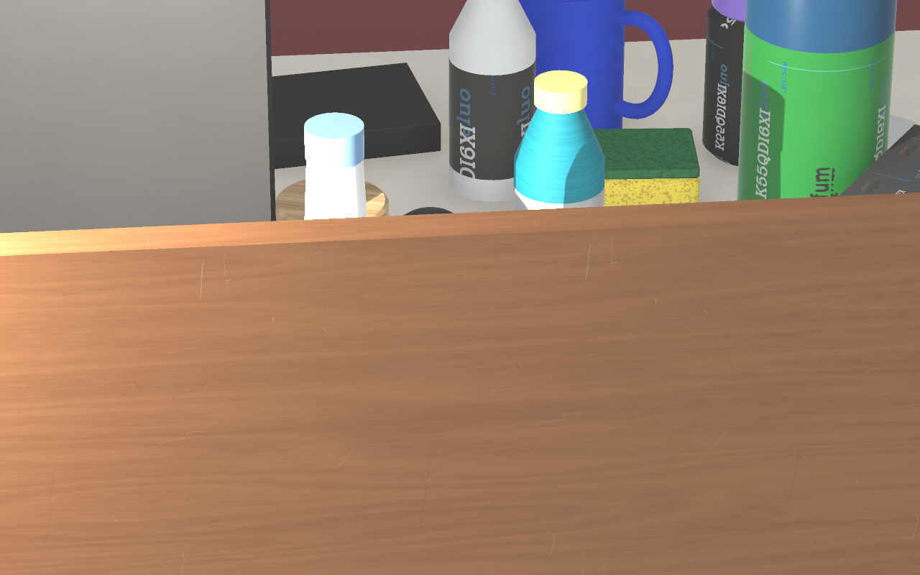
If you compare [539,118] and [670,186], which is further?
[670,186]

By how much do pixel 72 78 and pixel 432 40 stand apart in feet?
7.669

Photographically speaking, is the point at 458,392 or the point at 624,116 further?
the point at 624,116

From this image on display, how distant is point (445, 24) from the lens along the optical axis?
4.136 metres

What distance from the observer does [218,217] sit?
1.788m

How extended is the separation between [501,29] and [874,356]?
0.690 m

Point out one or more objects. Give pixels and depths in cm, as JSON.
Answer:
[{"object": "box", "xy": [362, 96], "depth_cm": 225.6}]

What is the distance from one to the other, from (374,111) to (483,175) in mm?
111

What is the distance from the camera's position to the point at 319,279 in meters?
1.431

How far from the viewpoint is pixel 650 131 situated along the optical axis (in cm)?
217.0

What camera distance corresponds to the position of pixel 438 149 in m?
2.230

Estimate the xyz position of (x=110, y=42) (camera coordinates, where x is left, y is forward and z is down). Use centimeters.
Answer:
(17.7, 175.6, -12.4)

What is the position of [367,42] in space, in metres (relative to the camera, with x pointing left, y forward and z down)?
(0.109, 4.091, -0.288)

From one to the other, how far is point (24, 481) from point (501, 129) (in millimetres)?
737

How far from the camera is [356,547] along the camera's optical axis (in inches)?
58.84

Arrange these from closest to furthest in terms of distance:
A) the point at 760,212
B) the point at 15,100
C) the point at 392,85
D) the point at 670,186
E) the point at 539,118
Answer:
the point at 760,212
the point at 15,100
the point at 539,118
the point at 670,186
the point at 392,85

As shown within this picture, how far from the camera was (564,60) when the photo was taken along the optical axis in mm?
2189

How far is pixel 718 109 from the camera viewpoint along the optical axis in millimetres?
2197
